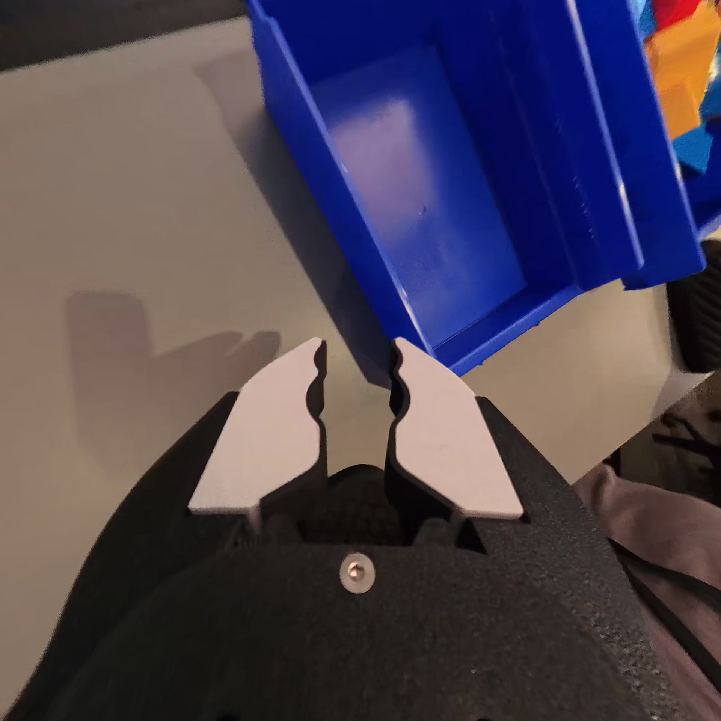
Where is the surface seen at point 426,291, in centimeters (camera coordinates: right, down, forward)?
(6.8, -7.2, 31.2)

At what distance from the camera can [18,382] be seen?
21.9 centimetres

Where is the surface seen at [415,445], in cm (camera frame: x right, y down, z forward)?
(1.4, 2.2, 7.8)

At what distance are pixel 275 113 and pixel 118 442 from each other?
0.287m

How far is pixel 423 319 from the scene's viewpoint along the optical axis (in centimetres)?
31.4

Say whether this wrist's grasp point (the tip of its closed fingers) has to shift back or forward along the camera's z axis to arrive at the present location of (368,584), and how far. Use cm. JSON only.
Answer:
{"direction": "back", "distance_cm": 9.5}

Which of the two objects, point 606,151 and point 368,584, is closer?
point 368,584

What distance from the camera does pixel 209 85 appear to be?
23.8 cm

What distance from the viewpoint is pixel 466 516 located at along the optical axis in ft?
0.205

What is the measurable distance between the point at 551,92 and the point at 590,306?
24.6 cm

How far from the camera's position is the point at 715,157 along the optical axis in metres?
0.364

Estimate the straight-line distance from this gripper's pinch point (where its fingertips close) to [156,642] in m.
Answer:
0.116

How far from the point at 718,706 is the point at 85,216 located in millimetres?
622

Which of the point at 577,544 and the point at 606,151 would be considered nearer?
the point at 577,544

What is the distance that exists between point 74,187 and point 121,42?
0.110 m

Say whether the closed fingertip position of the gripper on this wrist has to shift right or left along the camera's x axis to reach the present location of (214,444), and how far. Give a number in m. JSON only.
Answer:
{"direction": "left", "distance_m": 0.036}

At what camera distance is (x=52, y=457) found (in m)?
0.229

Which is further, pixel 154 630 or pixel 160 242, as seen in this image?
pixel 160 242

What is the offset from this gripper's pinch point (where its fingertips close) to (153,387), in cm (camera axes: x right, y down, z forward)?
(-16.7, 3.0, 10.0)

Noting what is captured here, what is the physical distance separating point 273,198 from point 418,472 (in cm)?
26.7

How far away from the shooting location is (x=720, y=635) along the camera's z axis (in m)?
0.273

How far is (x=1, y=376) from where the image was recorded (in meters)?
0.216

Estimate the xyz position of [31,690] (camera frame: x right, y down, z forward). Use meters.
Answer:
(-0.044, 0.044, 0.041)

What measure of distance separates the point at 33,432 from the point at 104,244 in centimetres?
14.9

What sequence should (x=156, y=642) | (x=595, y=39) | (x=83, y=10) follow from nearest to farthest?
(x=156, y=642) → (x=83, y=10) → (x=595, y=39)

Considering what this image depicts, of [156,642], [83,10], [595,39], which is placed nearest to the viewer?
[156,642]

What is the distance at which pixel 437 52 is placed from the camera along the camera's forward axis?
0.956ft
